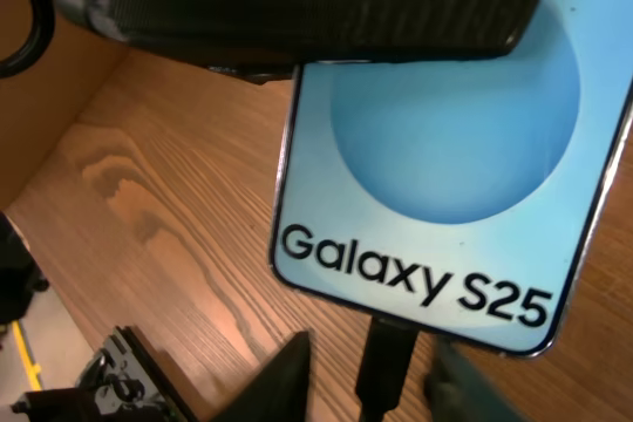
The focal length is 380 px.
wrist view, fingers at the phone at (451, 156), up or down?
up
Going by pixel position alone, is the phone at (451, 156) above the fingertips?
yes
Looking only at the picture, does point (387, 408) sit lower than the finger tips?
yes
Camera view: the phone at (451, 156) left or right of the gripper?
right
